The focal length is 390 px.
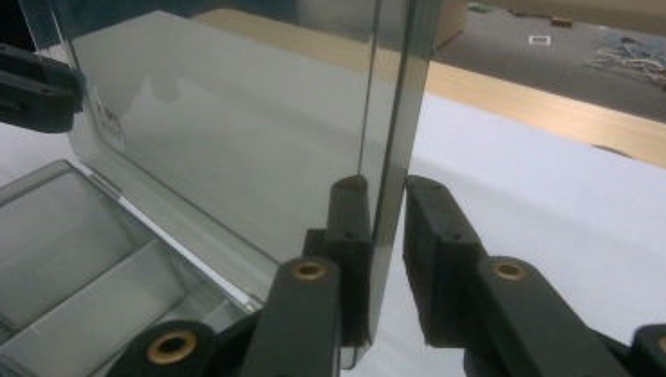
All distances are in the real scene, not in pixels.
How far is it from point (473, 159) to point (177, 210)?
0.183 meters

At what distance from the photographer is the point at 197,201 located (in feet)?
0.582

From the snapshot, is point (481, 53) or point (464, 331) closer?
point (464, 331)

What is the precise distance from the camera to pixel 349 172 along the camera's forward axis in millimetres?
104

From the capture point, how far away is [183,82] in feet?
0.514

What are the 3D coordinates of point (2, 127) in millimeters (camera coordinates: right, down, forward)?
(-269, -50, 328)

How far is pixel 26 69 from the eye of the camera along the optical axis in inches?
7.96

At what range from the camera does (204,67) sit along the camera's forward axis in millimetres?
140

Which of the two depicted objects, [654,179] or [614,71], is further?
[614,71]

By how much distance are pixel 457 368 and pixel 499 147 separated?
0.523 ft

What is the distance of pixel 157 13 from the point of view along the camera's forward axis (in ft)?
0.489

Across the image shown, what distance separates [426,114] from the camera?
301 mm

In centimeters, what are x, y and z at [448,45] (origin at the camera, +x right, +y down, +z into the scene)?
(54.5, -67.0, 180.6)

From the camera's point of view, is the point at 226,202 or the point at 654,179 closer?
the point at 226,202

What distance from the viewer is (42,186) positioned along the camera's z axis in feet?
0.702

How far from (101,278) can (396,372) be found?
0.124 meters

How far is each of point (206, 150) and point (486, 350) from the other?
0.132 m

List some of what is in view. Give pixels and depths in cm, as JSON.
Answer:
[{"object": "lid", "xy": [239, 119], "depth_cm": 13.6}]
